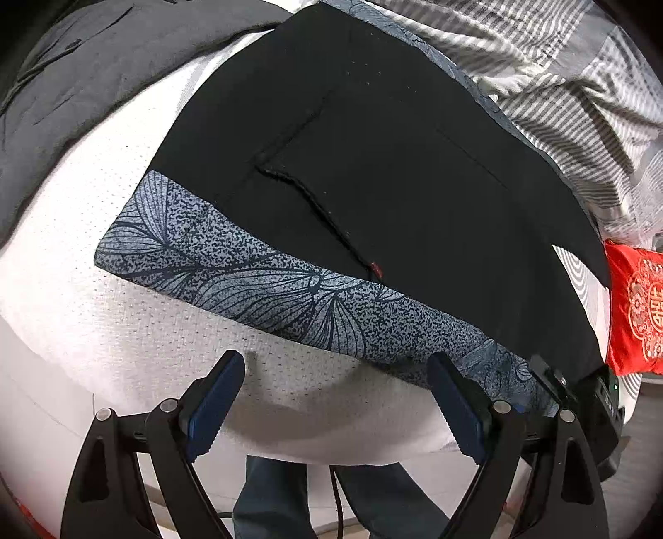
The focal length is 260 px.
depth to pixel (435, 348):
16.3 centimetres
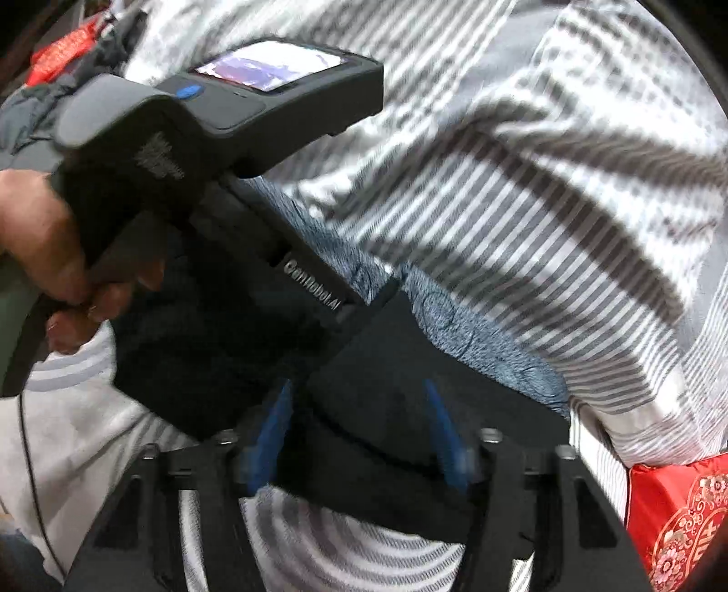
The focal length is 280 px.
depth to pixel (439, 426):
9.2 centimetres
